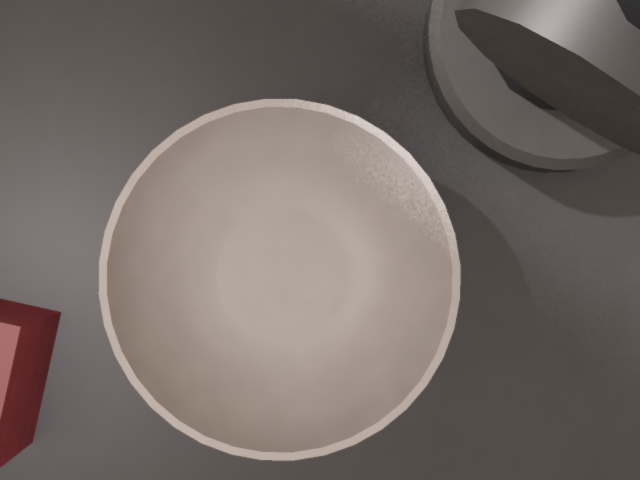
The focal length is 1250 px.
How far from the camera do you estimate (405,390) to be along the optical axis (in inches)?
18.32

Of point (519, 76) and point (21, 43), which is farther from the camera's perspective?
point (21, 43)

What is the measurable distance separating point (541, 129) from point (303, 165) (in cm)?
9.3

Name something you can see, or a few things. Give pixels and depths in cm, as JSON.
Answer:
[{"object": "bowl", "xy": [279, 279], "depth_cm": 49.7}]

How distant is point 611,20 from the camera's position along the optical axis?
297 mm

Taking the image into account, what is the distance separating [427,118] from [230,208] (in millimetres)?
87

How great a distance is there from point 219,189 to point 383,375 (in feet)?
0.319

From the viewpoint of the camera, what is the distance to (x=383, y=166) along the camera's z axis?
0.475m

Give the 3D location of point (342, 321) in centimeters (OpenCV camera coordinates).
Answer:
(0.9, 3.3, 49.7)

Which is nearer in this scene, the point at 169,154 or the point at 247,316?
the point at 169,154

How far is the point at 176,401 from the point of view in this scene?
18.54 inches

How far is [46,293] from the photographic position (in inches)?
19.73

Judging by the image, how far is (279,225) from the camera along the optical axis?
1.630 feet

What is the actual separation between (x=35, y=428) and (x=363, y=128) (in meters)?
0.179

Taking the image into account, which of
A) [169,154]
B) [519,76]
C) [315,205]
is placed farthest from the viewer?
[315,205]

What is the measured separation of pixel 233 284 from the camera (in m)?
0.497

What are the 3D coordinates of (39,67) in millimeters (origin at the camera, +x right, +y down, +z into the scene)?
(-113, -69, 500)

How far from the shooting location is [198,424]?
1.531 ft
